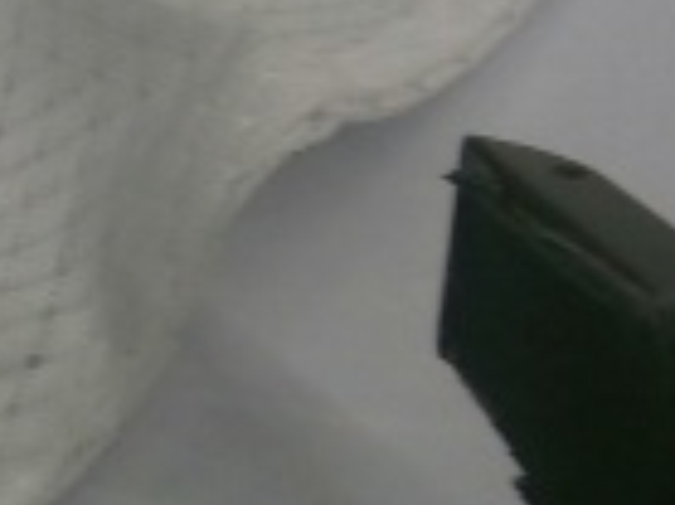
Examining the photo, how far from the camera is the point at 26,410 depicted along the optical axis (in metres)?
0.13

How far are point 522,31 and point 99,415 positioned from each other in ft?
0.29

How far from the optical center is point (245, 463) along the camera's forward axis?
14.1cm

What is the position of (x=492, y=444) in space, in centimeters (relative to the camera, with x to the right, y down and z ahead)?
(1.9, 2.4, 14.9)

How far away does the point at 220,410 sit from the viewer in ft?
0.47

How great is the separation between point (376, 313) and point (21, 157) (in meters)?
0.05

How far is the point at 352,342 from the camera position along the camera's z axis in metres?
0.15

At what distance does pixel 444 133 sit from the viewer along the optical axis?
6.49 inches

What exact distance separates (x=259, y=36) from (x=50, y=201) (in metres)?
0.04

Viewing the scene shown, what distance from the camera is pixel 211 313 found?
0.485ft

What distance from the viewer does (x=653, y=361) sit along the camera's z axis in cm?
7.7

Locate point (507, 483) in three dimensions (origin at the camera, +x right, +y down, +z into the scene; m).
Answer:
(0.020, 0.029, 0.147)

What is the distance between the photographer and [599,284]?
3.25 inches

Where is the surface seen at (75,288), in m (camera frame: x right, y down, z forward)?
(-0.035, 0.005, 0.141)

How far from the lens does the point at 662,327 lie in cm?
7.7

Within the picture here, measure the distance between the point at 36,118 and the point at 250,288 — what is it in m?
0.04
